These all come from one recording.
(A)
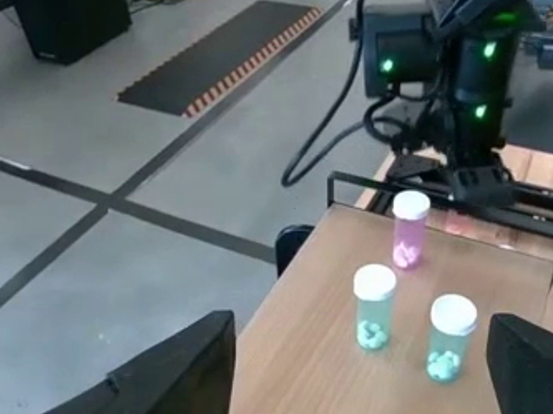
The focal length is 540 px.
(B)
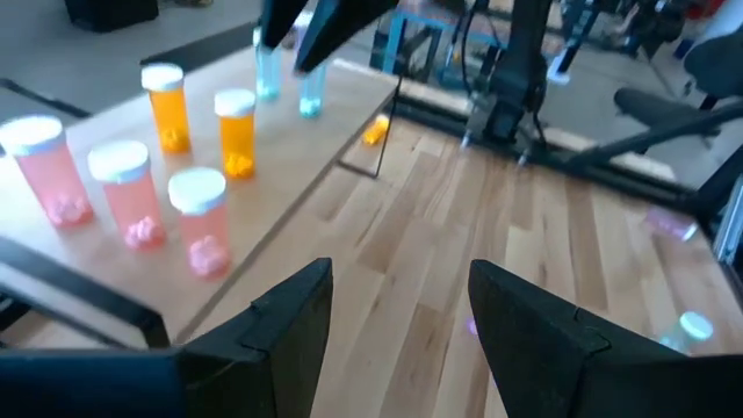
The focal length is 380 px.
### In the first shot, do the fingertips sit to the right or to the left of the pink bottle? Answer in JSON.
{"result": "left"}

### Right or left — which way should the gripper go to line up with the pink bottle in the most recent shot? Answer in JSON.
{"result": "left"}

